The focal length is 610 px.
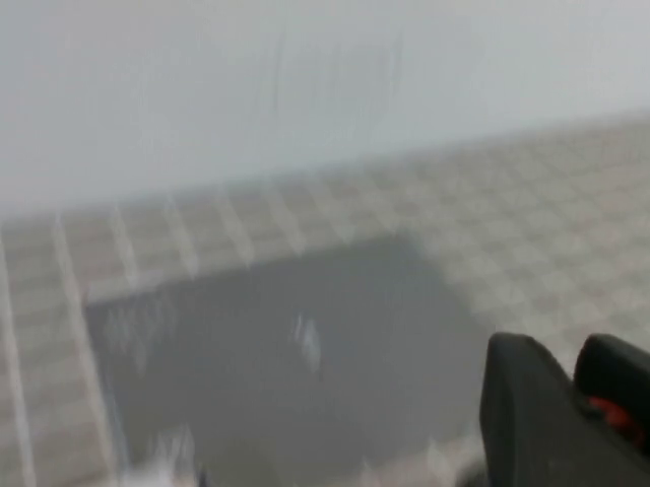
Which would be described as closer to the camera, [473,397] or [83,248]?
[473,397]

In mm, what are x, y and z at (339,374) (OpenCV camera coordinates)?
(15, 89, 441)

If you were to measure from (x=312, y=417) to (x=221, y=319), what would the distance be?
0.110 meters

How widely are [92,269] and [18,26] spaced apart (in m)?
0.188

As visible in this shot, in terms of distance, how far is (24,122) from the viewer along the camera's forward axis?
0.478m

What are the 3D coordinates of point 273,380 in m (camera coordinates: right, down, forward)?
(-0.032, 0.091, 0.434)

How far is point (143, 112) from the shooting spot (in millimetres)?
514

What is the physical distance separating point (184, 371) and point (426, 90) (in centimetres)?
36.8

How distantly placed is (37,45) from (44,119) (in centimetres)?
6.4

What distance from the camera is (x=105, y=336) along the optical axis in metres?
0.453

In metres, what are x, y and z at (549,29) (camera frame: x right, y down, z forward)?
(0.233, -0.225, 0.628)

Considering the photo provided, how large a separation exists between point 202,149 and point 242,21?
0.124 m

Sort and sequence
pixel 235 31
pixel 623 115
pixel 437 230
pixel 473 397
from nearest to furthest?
pixel 473 397 < pixel 235 31 < pixel 437 230 < pixel 623 115

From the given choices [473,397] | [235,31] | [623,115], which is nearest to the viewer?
[473,397]

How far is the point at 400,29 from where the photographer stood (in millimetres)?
562

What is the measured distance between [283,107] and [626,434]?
1.672 ft

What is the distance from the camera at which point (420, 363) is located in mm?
454

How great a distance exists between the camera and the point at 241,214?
0.573m

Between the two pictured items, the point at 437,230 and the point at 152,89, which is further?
the point at 437,230

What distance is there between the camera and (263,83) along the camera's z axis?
1.781 feet

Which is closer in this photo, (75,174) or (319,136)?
(75,174)

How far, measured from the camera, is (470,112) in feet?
2.168

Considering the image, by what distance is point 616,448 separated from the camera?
7.8 centimetres
